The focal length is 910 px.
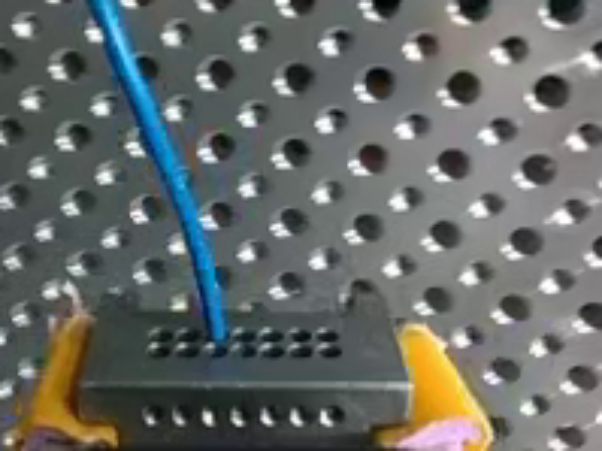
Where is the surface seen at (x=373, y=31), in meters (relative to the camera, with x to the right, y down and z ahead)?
(0.017, -0.046, 0.220)

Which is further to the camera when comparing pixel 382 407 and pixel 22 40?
pixel 22 40

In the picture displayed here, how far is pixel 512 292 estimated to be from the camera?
24.6cm

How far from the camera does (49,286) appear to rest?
0.27 m

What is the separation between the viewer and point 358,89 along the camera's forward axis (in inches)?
8.94

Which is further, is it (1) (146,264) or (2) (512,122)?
(1) (146,264)

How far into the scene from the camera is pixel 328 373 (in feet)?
0.36

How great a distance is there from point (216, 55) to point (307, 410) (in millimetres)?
135

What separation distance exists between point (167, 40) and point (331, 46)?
41 mm

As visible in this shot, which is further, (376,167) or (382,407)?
(376,167)

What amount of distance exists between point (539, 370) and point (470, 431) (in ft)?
0.49

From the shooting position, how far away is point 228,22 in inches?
8.79

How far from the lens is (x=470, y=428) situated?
11.5 cm

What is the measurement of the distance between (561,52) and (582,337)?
3.09 inches

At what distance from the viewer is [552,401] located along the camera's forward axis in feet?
0.85

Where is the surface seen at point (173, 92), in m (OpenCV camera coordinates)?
(-0.033, -0.035, 0.234)

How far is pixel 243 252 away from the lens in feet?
0.84

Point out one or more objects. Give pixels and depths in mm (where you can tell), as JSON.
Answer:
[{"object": "dark grey connector", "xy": [249, 355], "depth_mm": 115}, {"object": "blue cable", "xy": [137, 89]}]
